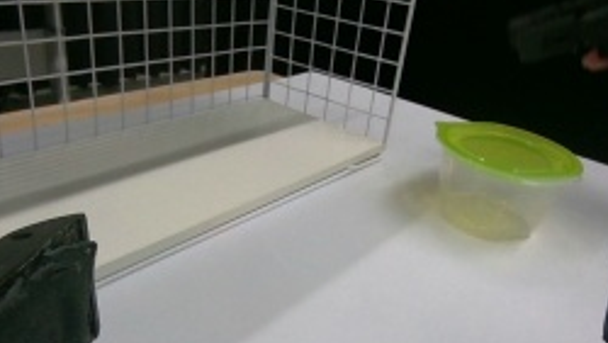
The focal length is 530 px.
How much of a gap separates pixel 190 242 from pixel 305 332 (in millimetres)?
102

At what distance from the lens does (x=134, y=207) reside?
0.344m

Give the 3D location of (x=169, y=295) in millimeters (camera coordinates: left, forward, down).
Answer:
(75, 289, 69)

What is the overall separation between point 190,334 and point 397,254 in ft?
0.521

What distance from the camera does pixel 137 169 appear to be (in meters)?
0.394

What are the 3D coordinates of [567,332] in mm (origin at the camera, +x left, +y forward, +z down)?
(-157, 306, 95)

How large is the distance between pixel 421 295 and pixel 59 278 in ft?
0.903

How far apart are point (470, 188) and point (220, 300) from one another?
196mm

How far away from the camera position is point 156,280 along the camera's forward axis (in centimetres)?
29.9

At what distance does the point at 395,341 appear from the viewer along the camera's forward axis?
0.914 ft

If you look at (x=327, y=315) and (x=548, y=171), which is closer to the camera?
(x=327, y=315)

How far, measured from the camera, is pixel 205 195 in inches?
14.61

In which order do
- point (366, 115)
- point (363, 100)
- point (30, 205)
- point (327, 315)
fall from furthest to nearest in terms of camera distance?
1. point (363, 100)
2. point (366, 115)
3. point (30, 205)
4. point (327, 315)

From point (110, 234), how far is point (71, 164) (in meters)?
0.103

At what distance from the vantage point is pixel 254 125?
0.507m

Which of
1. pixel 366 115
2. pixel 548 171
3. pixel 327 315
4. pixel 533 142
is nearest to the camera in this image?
pixel 327 315

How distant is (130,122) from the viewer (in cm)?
47.9

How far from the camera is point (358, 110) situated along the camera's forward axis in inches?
24.89

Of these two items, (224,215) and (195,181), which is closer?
(224,215)

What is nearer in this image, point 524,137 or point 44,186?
point 44,186

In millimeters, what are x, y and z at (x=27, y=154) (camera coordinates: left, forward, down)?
(204, 391, -12)

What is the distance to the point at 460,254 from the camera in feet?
1.221

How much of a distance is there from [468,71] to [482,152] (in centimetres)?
41.4
